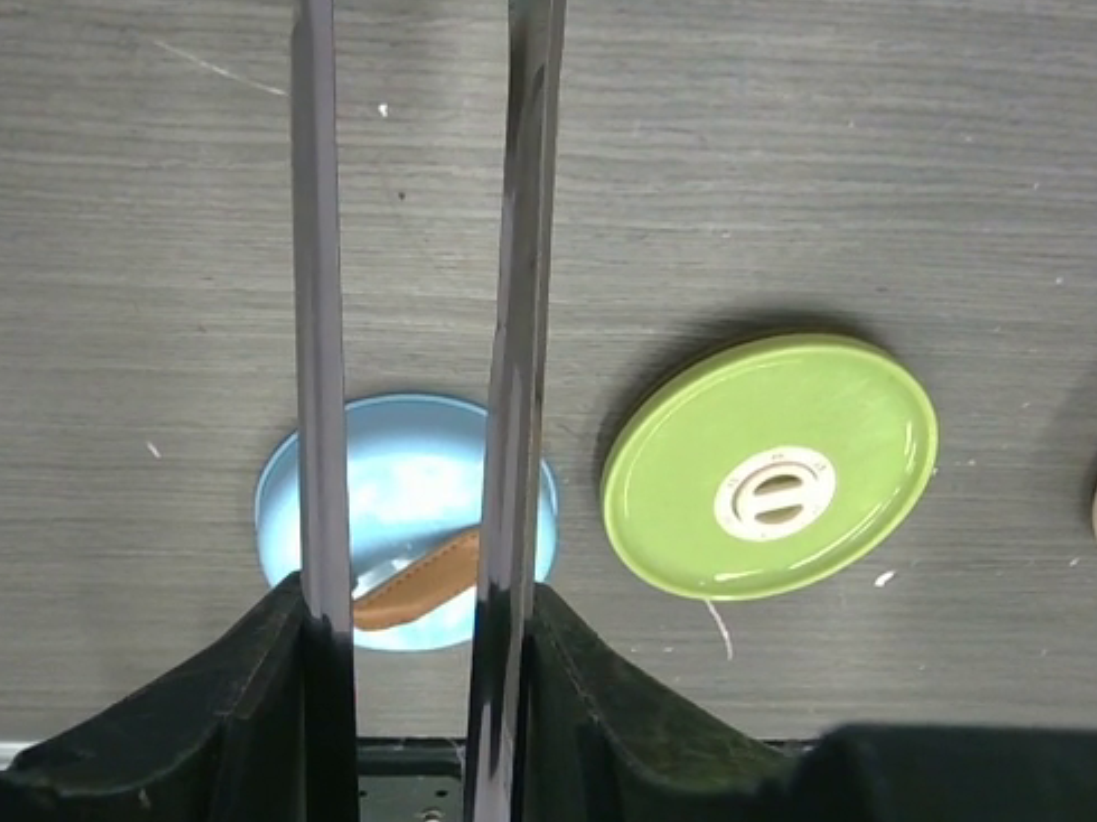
| the green lid at column 780, row 455 width | 0.11 m. |
| the green lid at column 780, row 455 camera distance | 0.30 m. |
